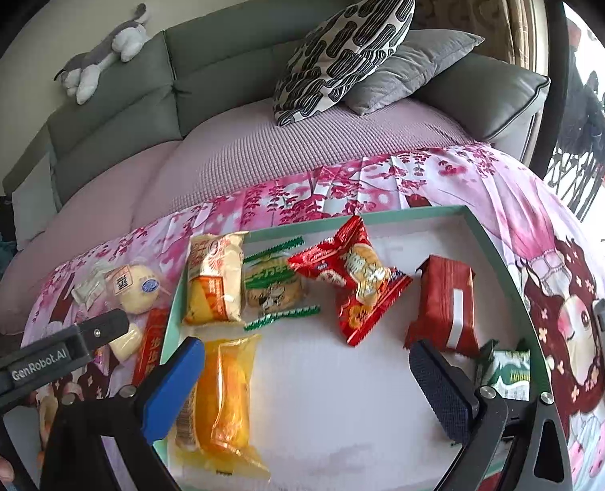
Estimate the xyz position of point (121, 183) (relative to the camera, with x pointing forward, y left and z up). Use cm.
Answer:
(56.9, 53.2, 19.5)

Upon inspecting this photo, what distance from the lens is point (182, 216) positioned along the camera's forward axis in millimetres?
343

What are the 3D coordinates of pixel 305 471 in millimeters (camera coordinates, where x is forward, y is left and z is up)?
(112, -1, -148)

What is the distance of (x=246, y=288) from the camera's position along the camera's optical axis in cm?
20.0

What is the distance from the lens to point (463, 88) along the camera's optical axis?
1.201ft

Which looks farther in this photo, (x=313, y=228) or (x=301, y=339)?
(x=313, y=228)

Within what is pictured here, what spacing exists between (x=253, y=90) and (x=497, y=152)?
73.0 cm

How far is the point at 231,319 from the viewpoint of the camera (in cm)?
17.7

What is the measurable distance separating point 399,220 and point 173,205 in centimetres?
35.8

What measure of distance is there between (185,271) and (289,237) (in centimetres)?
10.7

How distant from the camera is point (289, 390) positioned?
15.5cm

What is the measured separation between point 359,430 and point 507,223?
0.267 m

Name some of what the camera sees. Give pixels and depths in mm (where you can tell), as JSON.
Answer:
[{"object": "small green pack", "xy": [509, 370]}, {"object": "Swiss roll pack", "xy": [214, 278], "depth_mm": 191}, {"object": "green-edged biscuit pack", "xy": [274, 283], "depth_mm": 197}, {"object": "dark red pack", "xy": [446, 304], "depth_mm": 149}, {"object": "yellow cake pack", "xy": [223, 397], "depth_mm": 121}]

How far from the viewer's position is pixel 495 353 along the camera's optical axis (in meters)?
0.115

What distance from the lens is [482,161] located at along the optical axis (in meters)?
0.297

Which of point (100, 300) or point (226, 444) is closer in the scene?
point (226, 444)

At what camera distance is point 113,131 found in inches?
27.40

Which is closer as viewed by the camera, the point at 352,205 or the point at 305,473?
the point at 305,473
